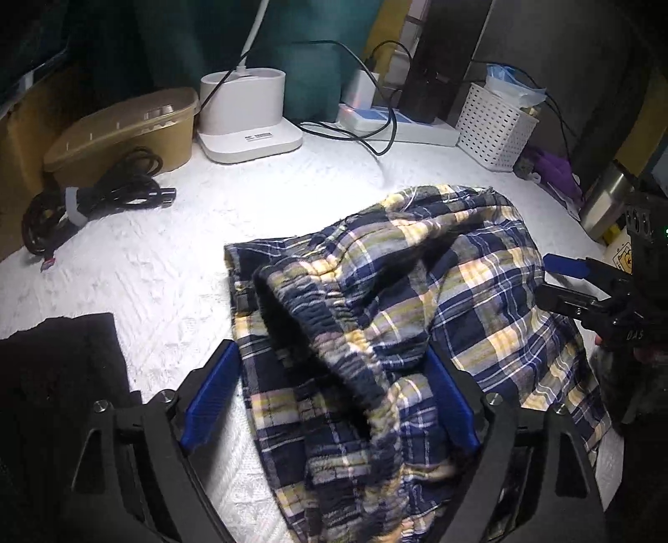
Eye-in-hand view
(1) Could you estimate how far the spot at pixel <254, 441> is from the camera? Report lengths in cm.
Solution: Roughly 9.2cm from the viewpoint.
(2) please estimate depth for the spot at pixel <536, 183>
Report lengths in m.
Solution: That's 0.342m.
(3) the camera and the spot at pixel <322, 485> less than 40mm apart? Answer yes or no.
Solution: no
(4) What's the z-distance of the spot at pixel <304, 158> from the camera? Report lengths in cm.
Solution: 22.6cm, roughly.
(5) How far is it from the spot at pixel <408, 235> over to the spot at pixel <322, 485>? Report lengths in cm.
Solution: It comes to 10.3cm.
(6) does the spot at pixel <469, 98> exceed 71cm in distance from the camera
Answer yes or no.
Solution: no
